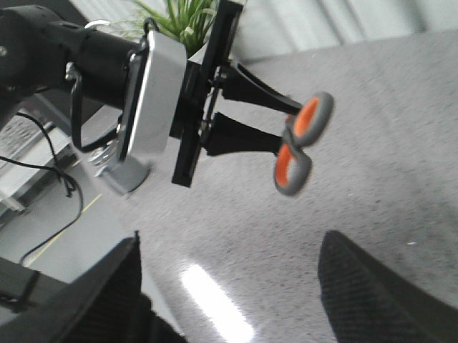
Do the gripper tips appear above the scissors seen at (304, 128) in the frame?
no
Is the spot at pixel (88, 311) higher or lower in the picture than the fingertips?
lower
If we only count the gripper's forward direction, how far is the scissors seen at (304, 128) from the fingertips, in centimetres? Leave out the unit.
10.3
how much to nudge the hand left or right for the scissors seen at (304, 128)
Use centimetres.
right: 4.4
